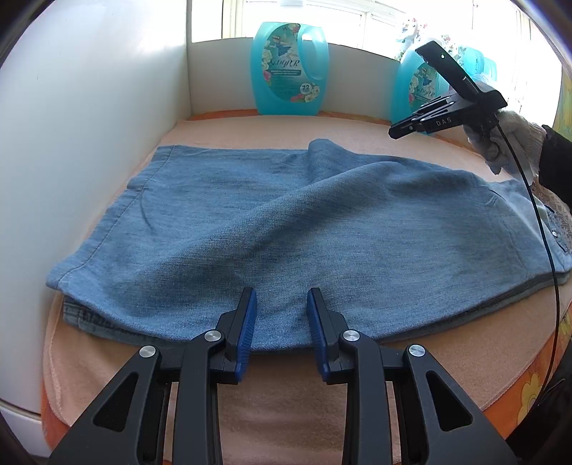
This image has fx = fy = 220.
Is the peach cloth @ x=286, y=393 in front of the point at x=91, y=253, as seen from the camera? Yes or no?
Yes.
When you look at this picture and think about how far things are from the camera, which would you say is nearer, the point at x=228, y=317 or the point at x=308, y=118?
The point at x=228, y=317.
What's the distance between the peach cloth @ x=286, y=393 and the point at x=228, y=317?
0.058 metres.
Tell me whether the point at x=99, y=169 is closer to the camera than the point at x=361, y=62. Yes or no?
Yes.
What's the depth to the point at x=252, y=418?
0.088 metres.
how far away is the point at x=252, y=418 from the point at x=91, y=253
0.175 metres.
